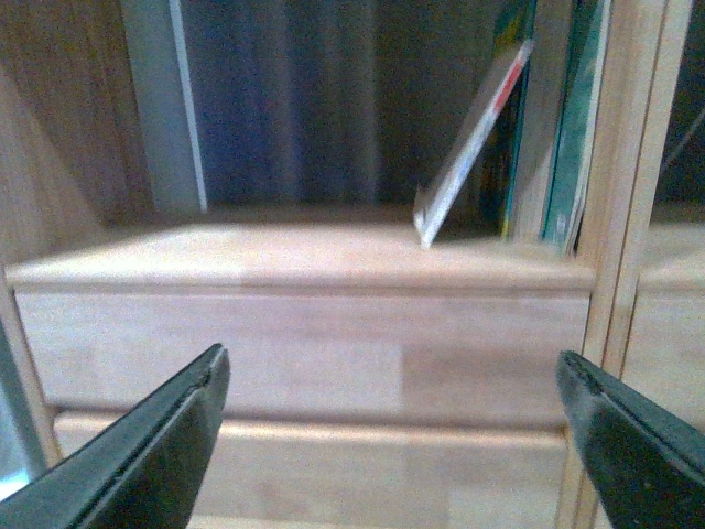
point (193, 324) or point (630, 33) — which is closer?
point (630, 33)

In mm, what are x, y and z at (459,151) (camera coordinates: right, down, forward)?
(113, -125, 460)

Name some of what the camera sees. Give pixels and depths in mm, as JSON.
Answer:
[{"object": "leaning book", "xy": [472, 141], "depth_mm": 422}]

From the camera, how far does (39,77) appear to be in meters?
0.48

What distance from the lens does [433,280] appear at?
386 mm

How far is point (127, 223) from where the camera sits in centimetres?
63.1

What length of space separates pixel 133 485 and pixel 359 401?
0.38 m

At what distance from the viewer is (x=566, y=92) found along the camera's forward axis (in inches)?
16.10

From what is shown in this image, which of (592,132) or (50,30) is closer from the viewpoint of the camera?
(592,132)

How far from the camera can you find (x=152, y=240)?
532 millimetres

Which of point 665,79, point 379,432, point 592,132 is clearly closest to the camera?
point 665,79

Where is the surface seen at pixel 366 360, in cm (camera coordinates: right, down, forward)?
(1.3, 8.5, 41.6)

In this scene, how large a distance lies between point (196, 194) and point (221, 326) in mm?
441

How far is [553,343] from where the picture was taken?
1.293ft

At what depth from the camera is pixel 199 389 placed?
3.25 inches

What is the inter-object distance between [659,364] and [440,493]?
0.25 metres

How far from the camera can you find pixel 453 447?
1.443ft

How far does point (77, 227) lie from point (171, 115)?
11.37 inches
